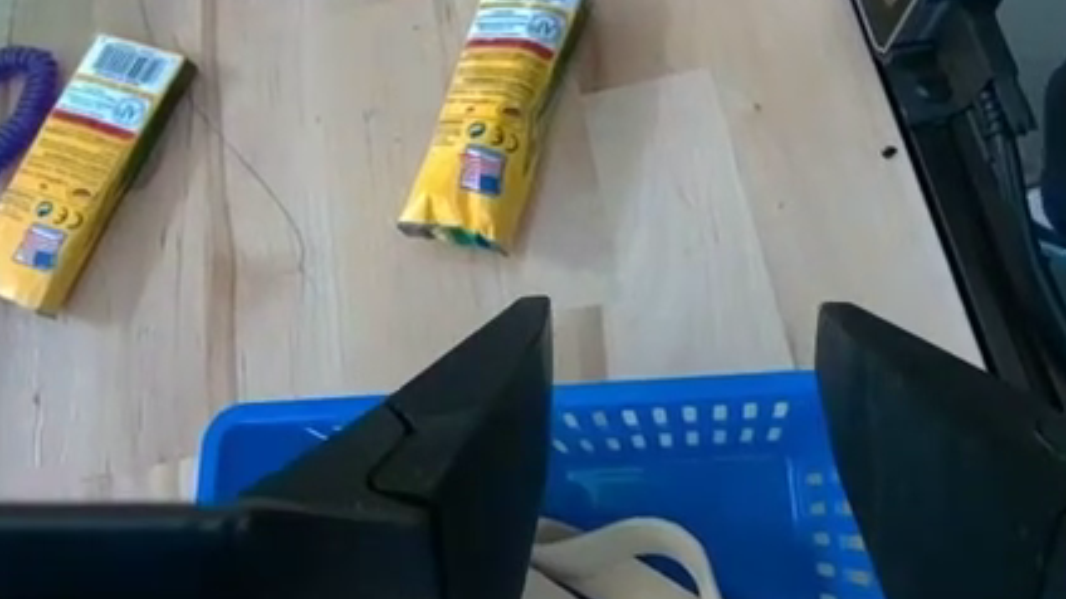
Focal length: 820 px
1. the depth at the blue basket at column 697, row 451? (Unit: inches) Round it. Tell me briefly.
About 9 inches.
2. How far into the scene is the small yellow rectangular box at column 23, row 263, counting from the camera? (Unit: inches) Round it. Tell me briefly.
10 inches, roughly.
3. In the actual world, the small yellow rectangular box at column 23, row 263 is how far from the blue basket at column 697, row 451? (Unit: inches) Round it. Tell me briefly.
I get 9 inches.
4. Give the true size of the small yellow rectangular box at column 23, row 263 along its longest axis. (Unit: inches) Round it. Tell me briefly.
Around 4 inches, longest side.
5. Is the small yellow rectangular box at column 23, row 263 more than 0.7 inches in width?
yes
